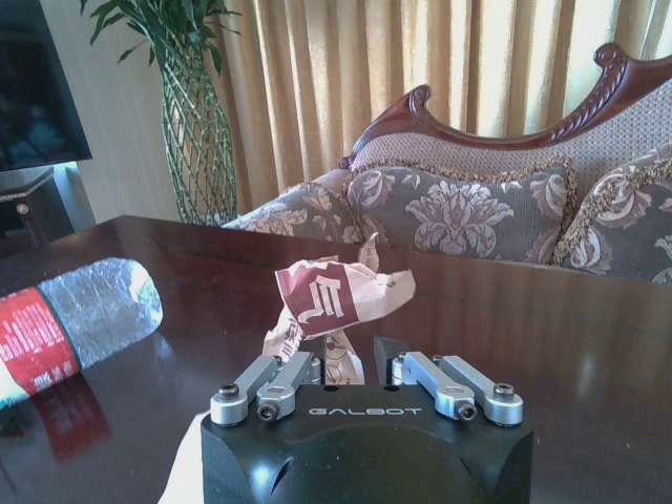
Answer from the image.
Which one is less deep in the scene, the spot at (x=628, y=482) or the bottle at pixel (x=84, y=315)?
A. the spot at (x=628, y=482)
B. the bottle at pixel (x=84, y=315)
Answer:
A.
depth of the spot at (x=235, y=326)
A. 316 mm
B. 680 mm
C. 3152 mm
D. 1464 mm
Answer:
A.
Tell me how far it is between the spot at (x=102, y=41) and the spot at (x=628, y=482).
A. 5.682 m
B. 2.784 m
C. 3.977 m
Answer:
B.
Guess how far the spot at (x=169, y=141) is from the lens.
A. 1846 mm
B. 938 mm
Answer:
A.
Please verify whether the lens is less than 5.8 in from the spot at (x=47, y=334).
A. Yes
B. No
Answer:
B.
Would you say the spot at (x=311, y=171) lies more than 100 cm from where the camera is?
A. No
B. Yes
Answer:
B.
